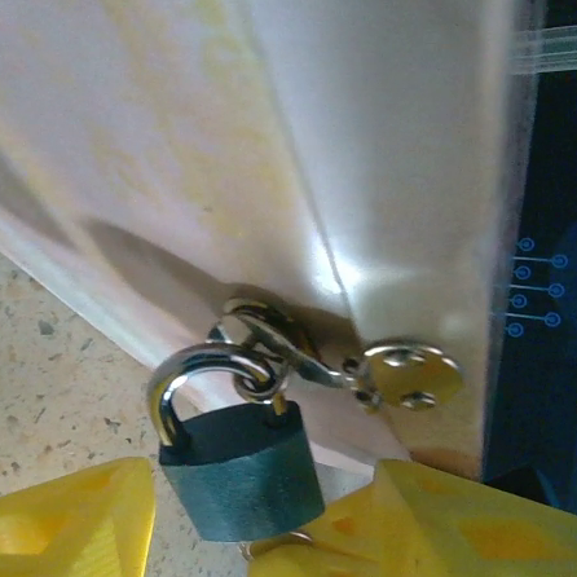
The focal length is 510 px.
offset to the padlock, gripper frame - 4 millimetres to the left, 9 millimetres up, 5 millimetres back
